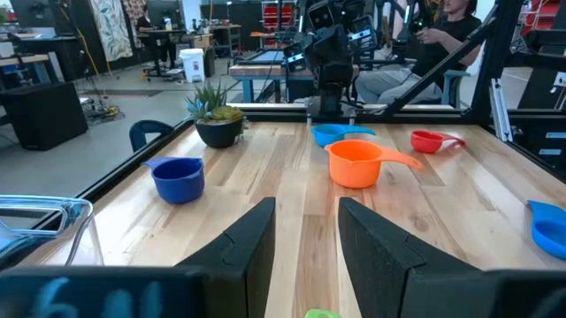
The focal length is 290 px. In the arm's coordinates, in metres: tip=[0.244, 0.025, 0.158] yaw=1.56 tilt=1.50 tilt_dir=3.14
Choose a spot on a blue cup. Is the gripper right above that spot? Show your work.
Blue cup: pixel (186, 177)
Spot straight below the gripper: below the picture
Offset right in the picture ≈ -0.158 m
Offset up in the picture ≈ 0.269 m
Picture right, in the arm's axes = (cos(yaw), sin(yaw)) = (cos(1.56), sin(1.56)) = (0.011, 1.000)
Picture up, in the arm's axes = (-sin(yaw), cos(yaw)) = (-1.000, 0.011)
Move = offset right × picture right + offset up × picture up = -0.158 × (0.011, 1.000) + 0.269 × (-1.000, 0.011) = (-0.271, -0.155) m
New position = tip + move = (0.244, 0.025) + (-0.271, -0.155) = (-0.027, -0.130) m
Distance to move = √((-0.271)² + (-0.155)²) = 0.312 m
Lined up (within 0.02 m)? 0.312 ≥ 0.02, so no
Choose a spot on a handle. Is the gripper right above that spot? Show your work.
Handle: pixel (392, 155)
Spot straight below the gripper: below the picture
Offset right in the picture ≈ 0.146 m
Offset up in the picture ≈ 0.311 m
Picture right, in the arm's axes = (cos(yaw), sin(yaw)) = (cos(1.56), sin(1.56)) = (0.011, 1.000)
Picture up, in the arm's axes = (-sin(yaw), cos(yaw)) = (-1.000, 0.011)
Move = offset right × picture right + offset up × picture up = 0.146 × (0.011, 1.000) + 0.311 × (-1.000, 0.011) = (-0.309, 0.149) m
New position = tip + move = (0.244, 0.025) + (-0.309, 0.149) = (-0.065, 0.174) m
Distance to move = √((-0.309)² + 0.149²) = 0.343 m
Lined up (within 0.02 m)? 0.343 ≥ 0.02, so no
